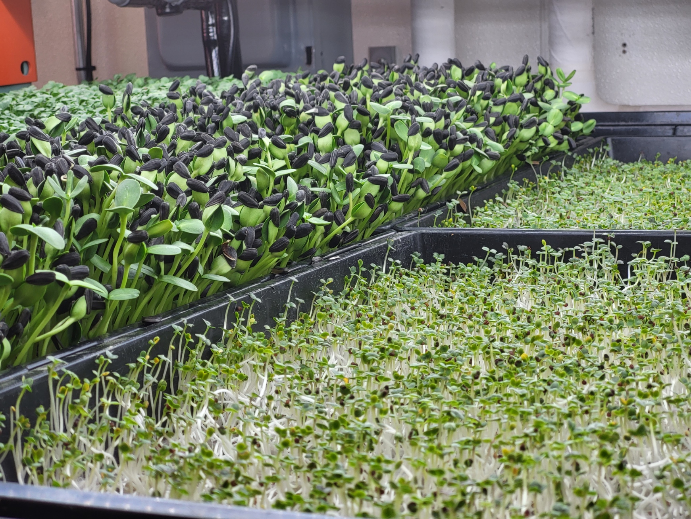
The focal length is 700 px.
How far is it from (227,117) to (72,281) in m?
1.15

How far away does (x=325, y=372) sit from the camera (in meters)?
1.05

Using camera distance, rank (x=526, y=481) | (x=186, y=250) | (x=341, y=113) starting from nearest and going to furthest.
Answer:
(x=526, y=481)
(x=186, y=250)
(x=341, y=113)

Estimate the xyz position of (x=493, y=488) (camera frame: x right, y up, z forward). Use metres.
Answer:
(0.15, -0.23, 0.71)

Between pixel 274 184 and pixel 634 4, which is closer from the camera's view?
pixel 274 184

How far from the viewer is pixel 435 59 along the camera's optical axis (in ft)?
12.9

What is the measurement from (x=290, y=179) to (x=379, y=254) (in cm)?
27

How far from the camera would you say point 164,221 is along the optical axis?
0.98 m

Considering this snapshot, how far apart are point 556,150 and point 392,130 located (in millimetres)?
1209

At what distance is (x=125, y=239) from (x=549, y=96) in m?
2.31

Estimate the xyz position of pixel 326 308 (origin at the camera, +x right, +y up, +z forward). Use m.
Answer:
(-0.03, -0.09, 1.24)

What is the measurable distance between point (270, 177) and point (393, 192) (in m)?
0.37

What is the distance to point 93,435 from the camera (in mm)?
882

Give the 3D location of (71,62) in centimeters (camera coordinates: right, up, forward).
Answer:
(-175, 125, 446)

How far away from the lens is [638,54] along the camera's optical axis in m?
3.81

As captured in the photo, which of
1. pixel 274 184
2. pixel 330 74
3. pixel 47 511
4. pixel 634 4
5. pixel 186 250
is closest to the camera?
pixel 47 511

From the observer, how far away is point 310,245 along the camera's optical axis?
135 centimetres

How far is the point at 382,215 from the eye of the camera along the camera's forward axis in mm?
1608

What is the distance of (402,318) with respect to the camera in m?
1.16

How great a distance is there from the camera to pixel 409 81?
284cm

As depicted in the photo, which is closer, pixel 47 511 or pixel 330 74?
pixel 47 511

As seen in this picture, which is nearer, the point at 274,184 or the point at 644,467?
the point at 644,467

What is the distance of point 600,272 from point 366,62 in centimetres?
219
